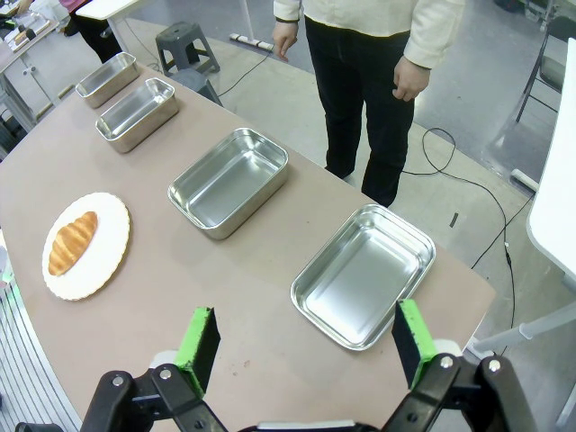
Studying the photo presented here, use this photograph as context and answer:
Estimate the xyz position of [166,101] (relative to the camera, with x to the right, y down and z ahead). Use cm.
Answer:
(-26.3, -26.0, 63.1)

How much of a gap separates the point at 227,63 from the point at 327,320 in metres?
2.383

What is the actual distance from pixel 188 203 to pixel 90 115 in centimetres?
49.5

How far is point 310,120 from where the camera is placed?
73.62 inches

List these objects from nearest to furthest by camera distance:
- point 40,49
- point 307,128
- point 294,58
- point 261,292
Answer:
point 261,292 → point 307,128 → point 294,58 → point 40,49

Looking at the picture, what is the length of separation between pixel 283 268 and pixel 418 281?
19.4 cm

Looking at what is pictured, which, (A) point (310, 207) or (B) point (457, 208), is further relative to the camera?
(B) point (457, 208)

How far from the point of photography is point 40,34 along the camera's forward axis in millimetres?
1668

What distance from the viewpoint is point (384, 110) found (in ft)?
3.013

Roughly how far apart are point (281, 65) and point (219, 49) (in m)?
0.659

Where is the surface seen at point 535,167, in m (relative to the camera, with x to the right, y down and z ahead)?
(1.456, -0.322, 1.506)

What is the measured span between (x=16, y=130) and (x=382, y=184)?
273.5 cm

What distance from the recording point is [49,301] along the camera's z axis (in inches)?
19.38

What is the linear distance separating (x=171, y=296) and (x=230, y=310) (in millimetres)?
101

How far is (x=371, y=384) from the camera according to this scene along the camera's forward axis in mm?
380

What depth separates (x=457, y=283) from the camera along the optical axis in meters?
0.430

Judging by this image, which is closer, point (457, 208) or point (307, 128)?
point (457, 208)

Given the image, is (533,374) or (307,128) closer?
(533,374)

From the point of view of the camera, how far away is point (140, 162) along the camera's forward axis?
0.625 m

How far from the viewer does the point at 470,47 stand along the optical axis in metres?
2.121

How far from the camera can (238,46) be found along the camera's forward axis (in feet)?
7.900

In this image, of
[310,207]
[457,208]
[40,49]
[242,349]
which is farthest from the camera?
[40,49]

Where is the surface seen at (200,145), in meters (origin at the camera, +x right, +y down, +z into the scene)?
(-0.176, -0.154, 0.622)
